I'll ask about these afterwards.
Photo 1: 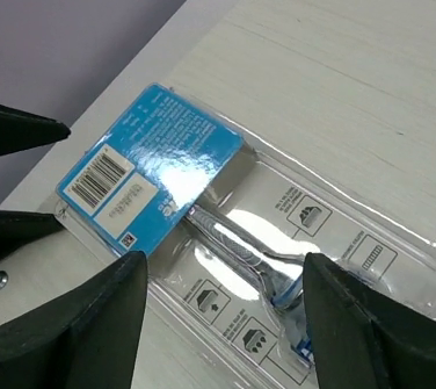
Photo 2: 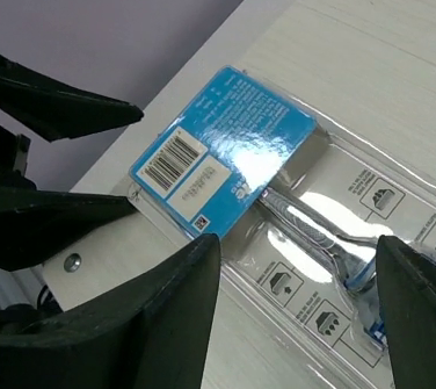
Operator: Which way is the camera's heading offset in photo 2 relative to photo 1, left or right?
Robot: left
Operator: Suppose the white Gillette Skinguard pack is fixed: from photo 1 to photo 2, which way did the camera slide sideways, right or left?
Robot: left
